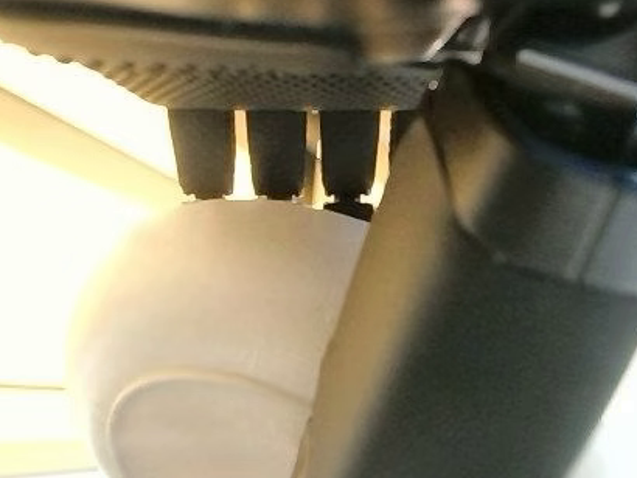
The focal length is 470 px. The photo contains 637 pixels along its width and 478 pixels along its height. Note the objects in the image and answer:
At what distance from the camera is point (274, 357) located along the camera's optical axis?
111mm

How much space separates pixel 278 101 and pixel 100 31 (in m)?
0.030

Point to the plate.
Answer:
(188, 368)

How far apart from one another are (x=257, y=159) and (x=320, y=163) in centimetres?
1.8

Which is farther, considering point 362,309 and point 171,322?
point 171,322

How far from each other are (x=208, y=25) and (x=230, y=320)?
0.235 ft

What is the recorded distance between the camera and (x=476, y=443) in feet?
0.219

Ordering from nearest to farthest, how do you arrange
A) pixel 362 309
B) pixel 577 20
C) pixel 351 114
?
pixel 577 20 < pixel 362 309 < pixel 351 114

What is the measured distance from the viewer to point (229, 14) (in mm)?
65

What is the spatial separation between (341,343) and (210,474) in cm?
8.2

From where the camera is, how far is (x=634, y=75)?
0.197 ft

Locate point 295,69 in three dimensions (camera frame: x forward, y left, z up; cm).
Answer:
(7.1, 0.3, 2.5)

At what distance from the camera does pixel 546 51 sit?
5.3cm

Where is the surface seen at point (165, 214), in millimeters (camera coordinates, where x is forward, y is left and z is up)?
(130, 42, 6)

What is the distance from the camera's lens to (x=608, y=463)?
14.8 cm

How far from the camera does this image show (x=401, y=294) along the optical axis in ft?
0.223

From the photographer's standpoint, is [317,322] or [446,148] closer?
[446,148]

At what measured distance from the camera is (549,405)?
0.072 m
